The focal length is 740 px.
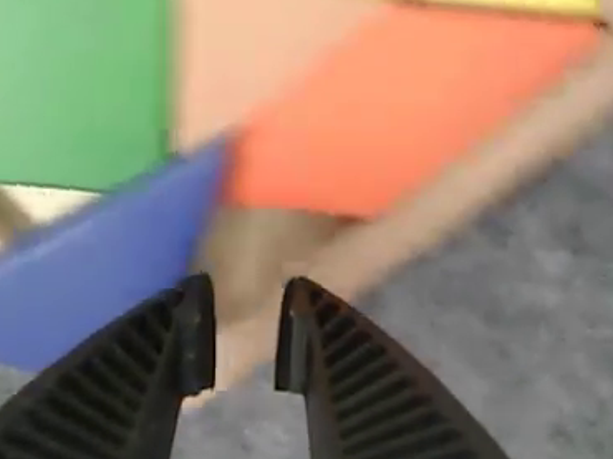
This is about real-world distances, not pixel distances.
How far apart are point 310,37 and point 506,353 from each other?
2.95 inches

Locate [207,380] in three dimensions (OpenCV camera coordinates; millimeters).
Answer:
(-16, 24, 121)

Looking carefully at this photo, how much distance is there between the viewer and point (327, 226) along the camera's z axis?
5.37 inches

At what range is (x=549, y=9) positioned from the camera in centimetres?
12.1

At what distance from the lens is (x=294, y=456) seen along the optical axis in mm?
157

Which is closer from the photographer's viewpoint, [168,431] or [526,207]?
[168,431]

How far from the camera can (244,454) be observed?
0.16 metres

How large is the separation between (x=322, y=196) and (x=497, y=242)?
0.04m

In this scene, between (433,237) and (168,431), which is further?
(433,237)

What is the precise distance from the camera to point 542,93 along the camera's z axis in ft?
0.41

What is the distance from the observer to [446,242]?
0.14 meters

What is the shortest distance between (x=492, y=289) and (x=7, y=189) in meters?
0.09

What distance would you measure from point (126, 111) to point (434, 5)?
0.05 m

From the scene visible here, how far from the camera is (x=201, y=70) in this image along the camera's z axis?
120 millimetres

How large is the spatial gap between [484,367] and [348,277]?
0.04 m

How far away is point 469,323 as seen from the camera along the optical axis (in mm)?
148

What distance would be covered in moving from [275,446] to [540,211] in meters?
0.07

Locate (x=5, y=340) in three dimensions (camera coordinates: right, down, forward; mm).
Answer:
(-53, 20, 131)

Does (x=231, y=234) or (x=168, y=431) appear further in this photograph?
(x=231, y=234)

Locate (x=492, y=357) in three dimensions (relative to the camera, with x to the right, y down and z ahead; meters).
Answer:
(0.037, 0.025, 0.151)

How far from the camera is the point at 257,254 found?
13.8 cm
